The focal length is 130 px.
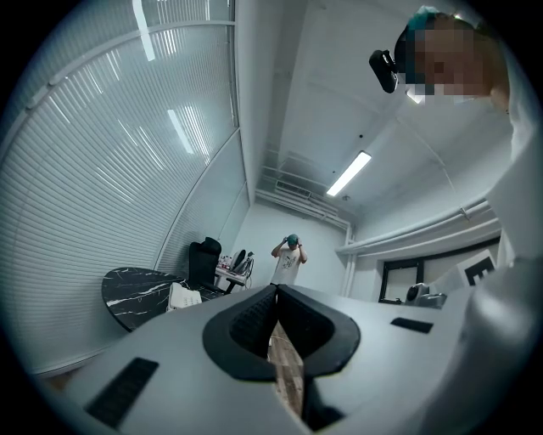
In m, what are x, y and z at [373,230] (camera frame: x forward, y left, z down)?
(2.512, -2.377, 0.272)

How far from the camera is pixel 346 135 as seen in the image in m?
1.779

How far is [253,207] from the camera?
3389 millimetres

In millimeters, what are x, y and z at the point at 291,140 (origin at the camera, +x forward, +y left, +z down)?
(2266, -390, -1539)

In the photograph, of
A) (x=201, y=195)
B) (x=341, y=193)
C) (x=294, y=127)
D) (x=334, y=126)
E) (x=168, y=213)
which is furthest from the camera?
(x=341, y=193)

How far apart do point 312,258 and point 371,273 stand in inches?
55.79

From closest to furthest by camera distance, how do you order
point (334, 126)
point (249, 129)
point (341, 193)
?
point (249, 129) < point (334, 126) < point (341, 193)

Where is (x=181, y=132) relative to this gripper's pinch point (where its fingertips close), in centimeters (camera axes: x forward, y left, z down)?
(52.8, 59.7, -61.5)

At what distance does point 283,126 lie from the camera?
79.63 inches

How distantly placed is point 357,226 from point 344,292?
5.797ft

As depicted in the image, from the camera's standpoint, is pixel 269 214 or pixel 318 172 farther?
pixel 269 214

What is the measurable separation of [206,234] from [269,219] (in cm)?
198.2

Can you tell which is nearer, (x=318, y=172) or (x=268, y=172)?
(x=318, y=172)

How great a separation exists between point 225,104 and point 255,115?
769 mm

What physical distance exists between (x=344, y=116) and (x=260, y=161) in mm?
1774

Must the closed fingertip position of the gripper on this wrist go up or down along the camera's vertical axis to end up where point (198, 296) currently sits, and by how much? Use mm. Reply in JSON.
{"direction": "down", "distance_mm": 349}

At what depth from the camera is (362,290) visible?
88.52 inches

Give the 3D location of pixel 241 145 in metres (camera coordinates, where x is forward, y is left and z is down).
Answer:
(1.568, 0.408, -0.991)

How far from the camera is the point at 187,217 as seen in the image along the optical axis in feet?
3.401

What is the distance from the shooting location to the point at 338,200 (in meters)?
3.152

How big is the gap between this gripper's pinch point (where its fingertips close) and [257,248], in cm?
296.5

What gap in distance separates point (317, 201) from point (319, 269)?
173.0 centimetres

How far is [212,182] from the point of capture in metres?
1.265

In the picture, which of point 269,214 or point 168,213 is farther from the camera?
point 269,214

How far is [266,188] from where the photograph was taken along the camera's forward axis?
3274mm

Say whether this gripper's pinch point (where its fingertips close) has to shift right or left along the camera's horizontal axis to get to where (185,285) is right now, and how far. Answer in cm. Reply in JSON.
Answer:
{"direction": "left", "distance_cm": 61.1}

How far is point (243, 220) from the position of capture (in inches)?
118.94
